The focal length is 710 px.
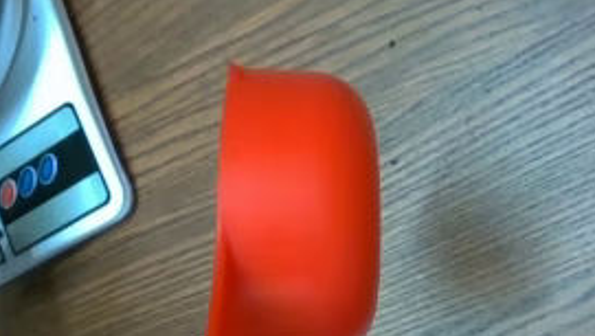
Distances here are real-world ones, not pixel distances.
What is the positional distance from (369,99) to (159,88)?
0.11 m

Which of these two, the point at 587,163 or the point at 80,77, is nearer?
the point at 587,163

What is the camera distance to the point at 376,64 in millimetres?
314

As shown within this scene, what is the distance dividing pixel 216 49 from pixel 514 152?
14.6cm

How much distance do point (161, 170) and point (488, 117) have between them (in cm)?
15.4

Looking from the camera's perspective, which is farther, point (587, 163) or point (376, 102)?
point (376, 102)

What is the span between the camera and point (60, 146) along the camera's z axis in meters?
0.35

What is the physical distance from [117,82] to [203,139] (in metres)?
0.06

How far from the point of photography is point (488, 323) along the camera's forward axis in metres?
0.28

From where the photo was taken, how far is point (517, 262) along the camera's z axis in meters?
0.28

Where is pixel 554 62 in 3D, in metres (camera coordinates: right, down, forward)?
(0.099, -0.041, 0.287)

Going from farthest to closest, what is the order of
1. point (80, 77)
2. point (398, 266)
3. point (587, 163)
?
point (80, 77) > point (398, 266) > point (587, 163)

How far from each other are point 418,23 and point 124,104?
15.1 centimetres

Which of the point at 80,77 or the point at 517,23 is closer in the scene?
the point at 517,23

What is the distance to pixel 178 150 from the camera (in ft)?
1.13

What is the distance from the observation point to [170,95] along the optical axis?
351 millimetres

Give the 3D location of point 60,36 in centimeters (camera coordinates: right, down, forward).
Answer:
(-12.1, -6.7, 35.6)

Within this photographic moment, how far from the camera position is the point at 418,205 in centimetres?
29.9

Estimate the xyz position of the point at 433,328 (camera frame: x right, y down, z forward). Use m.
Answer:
(0.054, 0.065, 0.290)

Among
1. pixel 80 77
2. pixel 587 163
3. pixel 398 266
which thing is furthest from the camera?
pixel 80 77

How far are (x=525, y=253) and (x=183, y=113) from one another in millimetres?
169

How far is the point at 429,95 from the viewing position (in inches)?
11.95

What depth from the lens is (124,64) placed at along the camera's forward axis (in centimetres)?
36.4
